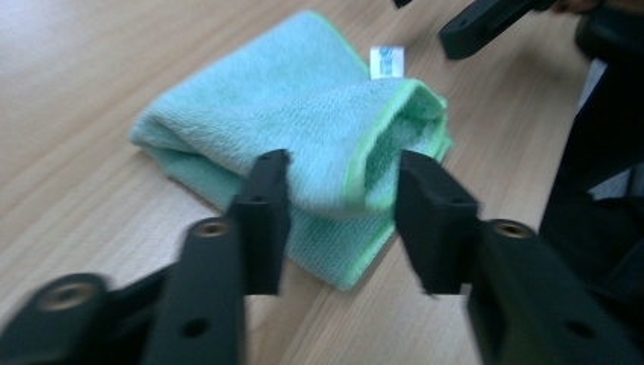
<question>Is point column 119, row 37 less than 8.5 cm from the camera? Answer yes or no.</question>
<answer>No</answer>
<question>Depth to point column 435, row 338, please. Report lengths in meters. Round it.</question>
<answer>About 0.16 m</answer>
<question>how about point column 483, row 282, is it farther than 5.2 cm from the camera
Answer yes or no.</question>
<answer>Yes</answer>
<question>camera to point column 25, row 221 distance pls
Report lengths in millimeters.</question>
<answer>About 141 mm</answer>
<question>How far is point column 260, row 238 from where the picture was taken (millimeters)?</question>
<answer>About 80 mm</answer>
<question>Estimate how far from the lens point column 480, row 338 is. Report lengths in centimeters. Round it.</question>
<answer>About 7 cm</answer>
